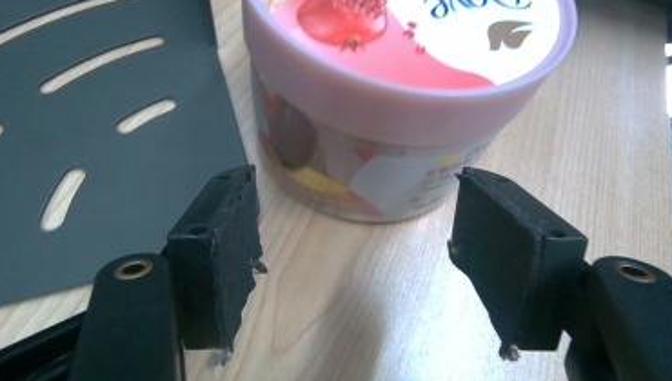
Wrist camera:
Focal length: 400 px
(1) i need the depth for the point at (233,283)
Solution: Along the camera's viewing axis, the point at (233,283) is 0.080 meters out.
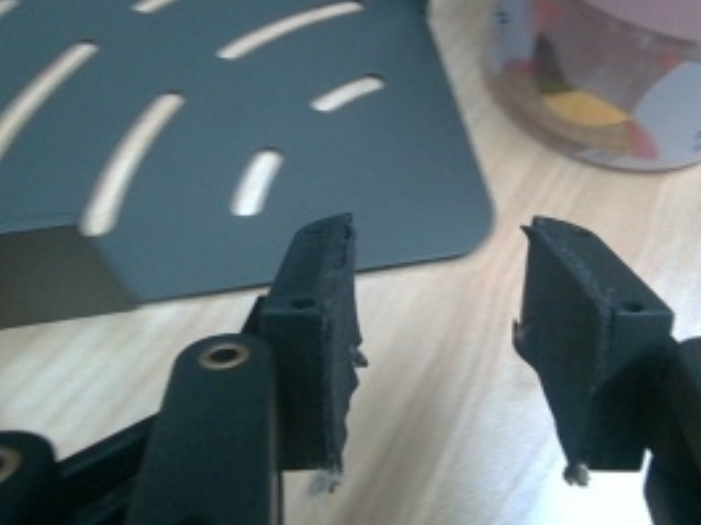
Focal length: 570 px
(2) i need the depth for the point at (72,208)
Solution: Along the camera's viewing axis, the point at (72,208) is 0.166 meters out.
